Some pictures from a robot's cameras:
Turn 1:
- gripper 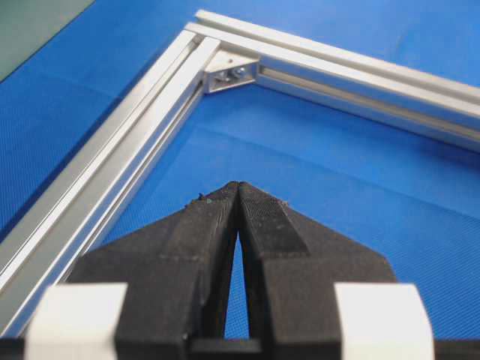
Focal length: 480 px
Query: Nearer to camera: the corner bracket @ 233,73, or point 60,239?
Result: point 60,239
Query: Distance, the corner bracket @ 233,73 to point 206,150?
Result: 0.064 m
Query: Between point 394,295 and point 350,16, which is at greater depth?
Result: point 350,16
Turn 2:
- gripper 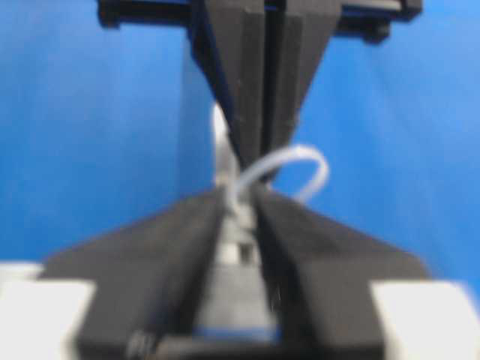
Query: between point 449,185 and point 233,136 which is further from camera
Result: point 449,185
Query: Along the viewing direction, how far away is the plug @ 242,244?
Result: 0.229 m
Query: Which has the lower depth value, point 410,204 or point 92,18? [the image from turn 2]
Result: point 410,204
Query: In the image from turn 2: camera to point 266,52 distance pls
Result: 0.200 m
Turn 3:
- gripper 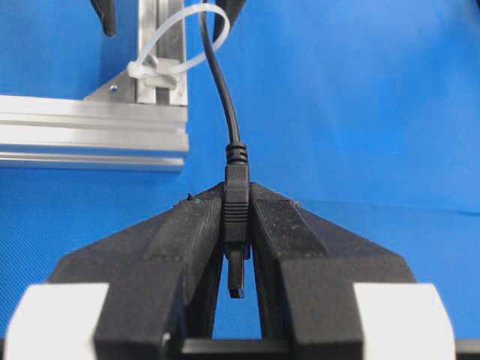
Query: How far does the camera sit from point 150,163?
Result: 0.279 m
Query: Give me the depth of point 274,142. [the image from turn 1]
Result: 0.307 m
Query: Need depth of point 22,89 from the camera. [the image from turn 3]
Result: 0.293 m
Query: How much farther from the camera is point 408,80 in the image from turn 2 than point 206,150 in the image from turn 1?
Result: 0.053 m
